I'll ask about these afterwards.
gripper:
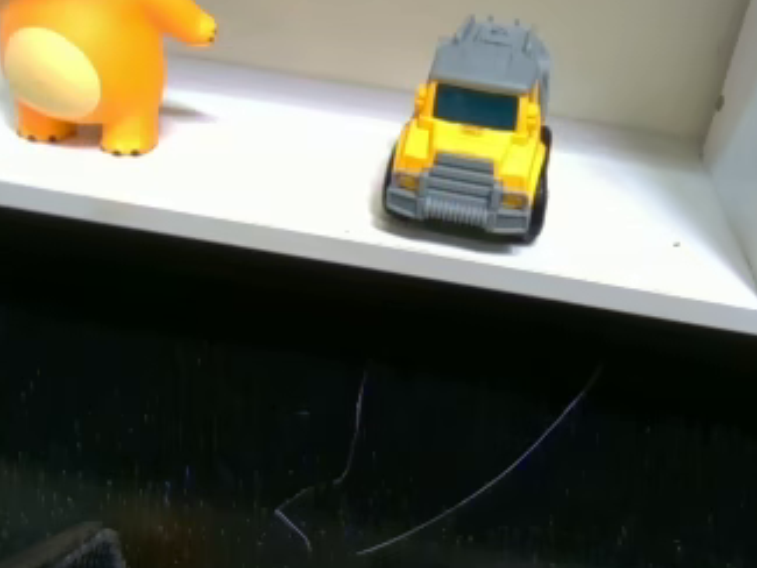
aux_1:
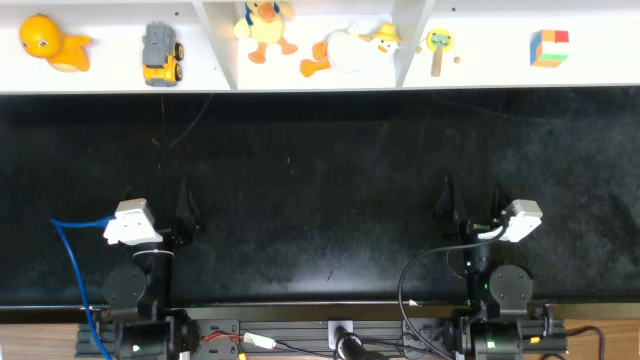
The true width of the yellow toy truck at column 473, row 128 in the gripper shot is 5 centimetres.
